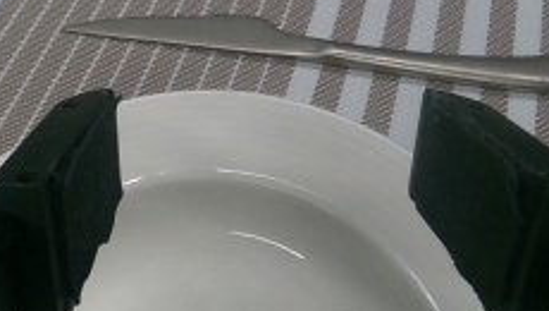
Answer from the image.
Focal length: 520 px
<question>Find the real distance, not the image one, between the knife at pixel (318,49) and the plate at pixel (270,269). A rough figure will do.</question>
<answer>That's roughly 10 cm.</answer>
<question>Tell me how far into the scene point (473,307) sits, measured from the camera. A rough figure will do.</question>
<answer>16 cm or so.</answer>
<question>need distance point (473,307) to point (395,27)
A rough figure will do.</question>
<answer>It's about 13 cm.</answer>
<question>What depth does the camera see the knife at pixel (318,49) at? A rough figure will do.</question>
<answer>23 cm.</answer>
